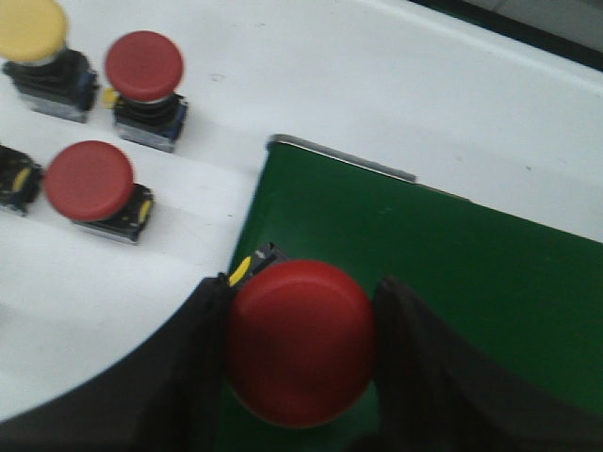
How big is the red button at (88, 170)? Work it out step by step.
Actual size ≈ 3.7 cm
Edges: (88, 141), (88, 220)
Size in the image = 220 - 141 = 79 px
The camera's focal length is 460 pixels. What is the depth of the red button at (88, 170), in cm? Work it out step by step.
Distance = focal length · actual size / size in the image = 460 · 3.7 / 79 = 21.5 cm
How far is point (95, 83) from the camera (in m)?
0.29
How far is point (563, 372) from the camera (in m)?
0.23
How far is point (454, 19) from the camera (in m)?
0.37
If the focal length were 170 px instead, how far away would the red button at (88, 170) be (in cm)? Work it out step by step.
Distance = focal length · actual size / size in the image = 170 · 3.7 / 79 = 8.0 cm
